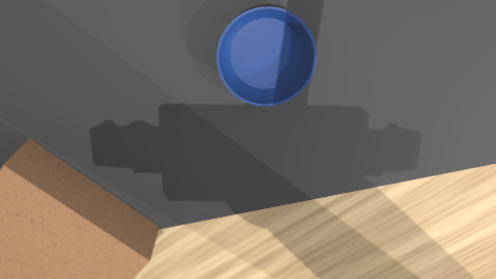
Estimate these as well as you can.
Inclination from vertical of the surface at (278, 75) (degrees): 90°
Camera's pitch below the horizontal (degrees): 68°
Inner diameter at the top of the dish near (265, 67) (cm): 4.9 centimetres
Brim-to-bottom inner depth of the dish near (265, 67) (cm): 0.9 centimetres
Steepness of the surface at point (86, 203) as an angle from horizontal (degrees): 90°
